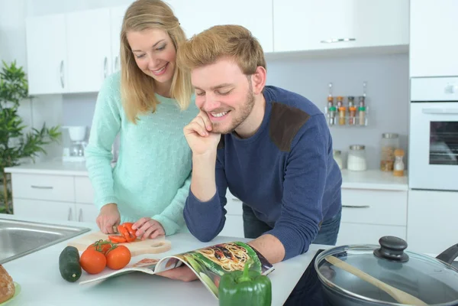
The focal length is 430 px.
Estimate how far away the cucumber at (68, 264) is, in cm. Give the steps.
Edge pixels: (67, 246), (72, 282)
True size ≈ 8.3 cm
Size in the image = √((72 - 67)² + (282 - 246)²) = 36 px
Distance = focal length · true size / size in the image = 430 · 8.3 / 36 = 99.1 cm
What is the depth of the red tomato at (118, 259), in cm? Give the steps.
Edge pixels: (105, 256), (131, 256)
True size ≈ 6.2 cm
Size in the image = 131 - 105 = 26 px
Distance = focal length · true size / size in the image = 430 · 6.2 / 26 = 102.5 cm
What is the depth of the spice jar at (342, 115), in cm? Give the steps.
Edge pixels: (342, 105), (342, 125)
True size ≈ 13.3 cm
Size in the image = 125 - 105 = 20 px
Distance = focal length · true size / size in the image = 430 · 13.3 / 20 = 285.9 cm
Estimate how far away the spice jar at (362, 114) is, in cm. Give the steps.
Edge pixels: (362, 106), (362, 125)
True size ≈ 13.0 cm
Size in the image = 125 - 106 = 19 px
Distance = focal length · true size / size in the image = 430 · 13.0 / 19 = 294.2 cm
